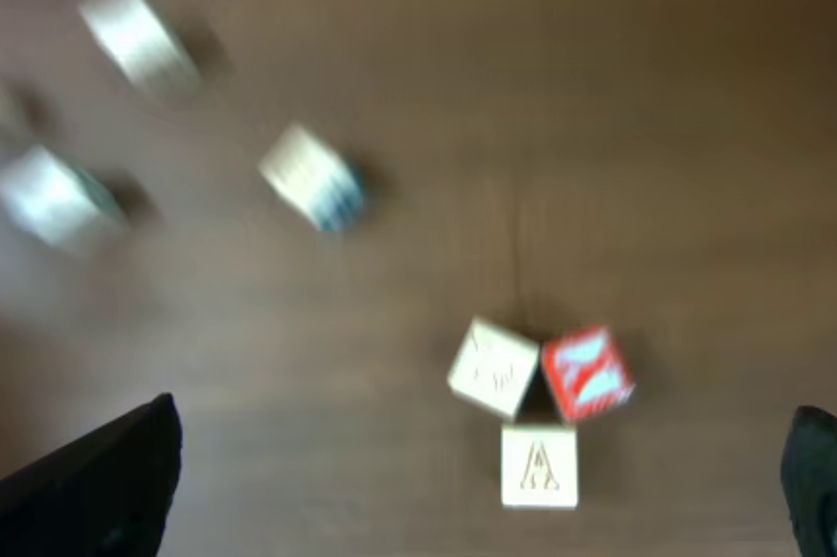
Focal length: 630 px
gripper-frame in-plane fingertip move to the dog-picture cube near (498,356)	6 mm right, 96 mm down
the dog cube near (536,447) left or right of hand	right
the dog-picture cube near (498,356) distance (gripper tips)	172 mm
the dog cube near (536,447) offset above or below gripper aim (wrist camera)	124 mm down
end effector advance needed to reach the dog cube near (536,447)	120 mm
